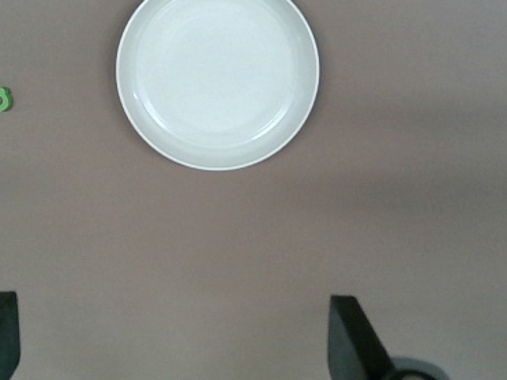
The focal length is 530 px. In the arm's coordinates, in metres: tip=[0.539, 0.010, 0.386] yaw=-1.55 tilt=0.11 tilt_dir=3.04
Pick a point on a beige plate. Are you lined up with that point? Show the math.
Beige plate: pixel (217, 71)
Spot straight below the gripper: (203, 89)
Error right in the image ≈ 0.014 m
Error up in the image ≈ 0.018 m
Image right, in the arm's axes = (cos(yaw), sin(yaw)) = (cos(-1.55), sin(-1.55)) = (0.021, -1.000)
Image up, in the arm's axes = (-sin(yaw), cos(yaw)) = (1.000, 0.021)
Move = error right · image right + error up · image up = 0.014 · (0.021, -1.000) + 0.018 · (1.000, 0.021) = (0.018, -0.014) m
New position = tip + move = (0.539, 0.010) + (0.018, -0.014) = (0.557, -0.004) m
Length of the move = √(0.018² + (-0.014)²) = 0.023 m
Lined up (within 0.02 m)? 0.023 ≥ 0.02, so no
